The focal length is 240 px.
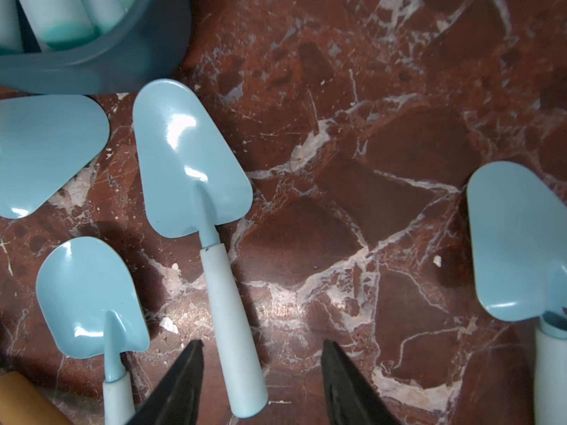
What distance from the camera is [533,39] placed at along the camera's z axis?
165 millimetres

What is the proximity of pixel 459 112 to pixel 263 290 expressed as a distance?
173mm

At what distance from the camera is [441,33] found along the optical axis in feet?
0.533

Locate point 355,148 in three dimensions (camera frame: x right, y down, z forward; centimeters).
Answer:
(4.8, -4.0, 16.8)

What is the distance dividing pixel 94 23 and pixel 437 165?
0.228 m

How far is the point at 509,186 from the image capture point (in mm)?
170

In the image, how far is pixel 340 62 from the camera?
0.530ft

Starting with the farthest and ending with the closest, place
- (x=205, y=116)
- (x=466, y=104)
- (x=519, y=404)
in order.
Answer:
(x=519, y=404)
(x=466, y=104)
(x=205, y=116)

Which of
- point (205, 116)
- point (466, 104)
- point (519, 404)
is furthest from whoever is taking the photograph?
point (519, 404)

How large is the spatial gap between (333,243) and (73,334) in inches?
7.98

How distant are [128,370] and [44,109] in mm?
189

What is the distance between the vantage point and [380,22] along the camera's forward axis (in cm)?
16.0

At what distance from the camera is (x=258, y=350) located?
0.180 m

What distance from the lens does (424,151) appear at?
17.0 cm

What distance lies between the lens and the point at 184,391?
0.229ft

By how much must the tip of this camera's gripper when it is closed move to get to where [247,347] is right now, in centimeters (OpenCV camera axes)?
(-1.6, 3.2, 6.1)

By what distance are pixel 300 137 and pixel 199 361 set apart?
134 millimetres

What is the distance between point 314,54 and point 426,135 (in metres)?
0.090

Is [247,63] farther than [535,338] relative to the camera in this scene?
No

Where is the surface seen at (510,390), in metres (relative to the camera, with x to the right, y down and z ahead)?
(0.164, 0.121, 0.190)

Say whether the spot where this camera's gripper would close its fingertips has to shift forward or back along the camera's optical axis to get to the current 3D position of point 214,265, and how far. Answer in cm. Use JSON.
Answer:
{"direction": "forward", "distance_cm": 6.1}

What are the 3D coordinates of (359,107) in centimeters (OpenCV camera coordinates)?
(5.0, -6.5, 16.5)

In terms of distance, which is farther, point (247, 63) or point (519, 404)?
point (519, 404)

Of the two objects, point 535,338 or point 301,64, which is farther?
point 535,338

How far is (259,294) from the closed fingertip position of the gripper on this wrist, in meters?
0.082

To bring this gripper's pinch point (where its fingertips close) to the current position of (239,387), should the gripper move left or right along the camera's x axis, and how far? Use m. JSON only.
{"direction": "left", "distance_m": 0.020}

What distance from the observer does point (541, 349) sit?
177 mm
